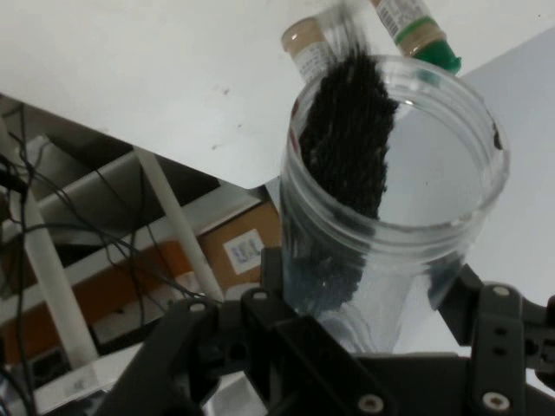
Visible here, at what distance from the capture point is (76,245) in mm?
1627

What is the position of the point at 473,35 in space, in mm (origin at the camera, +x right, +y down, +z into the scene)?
(250, -221, 678)

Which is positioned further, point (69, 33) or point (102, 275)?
point (102, 275)

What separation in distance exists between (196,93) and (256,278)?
3.188 ft

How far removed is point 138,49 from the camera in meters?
0.37

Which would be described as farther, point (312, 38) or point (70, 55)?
point (312, 38)

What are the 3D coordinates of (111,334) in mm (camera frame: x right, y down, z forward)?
(-417, 318, 1323)

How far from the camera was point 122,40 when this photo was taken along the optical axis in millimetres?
355

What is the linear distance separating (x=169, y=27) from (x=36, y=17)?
0.305ft

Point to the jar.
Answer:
[390,209]

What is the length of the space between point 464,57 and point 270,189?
23.17 inches

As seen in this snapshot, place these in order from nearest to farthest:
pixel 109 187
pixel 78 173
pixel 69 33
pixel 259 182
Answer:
pixel 69 33
pixel 259 182
pixel 109 187
pixel 78 173

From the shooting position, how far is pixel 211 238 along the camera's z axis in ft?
4.69

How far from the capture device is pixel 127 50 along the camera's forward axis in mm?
369

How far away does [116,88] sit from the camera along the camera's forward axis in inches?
16.00

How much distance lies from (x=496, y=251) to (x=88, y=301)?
3.171 feet

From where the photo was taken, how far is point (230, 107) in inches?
21.28

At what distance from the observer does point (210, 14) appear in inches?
14.78
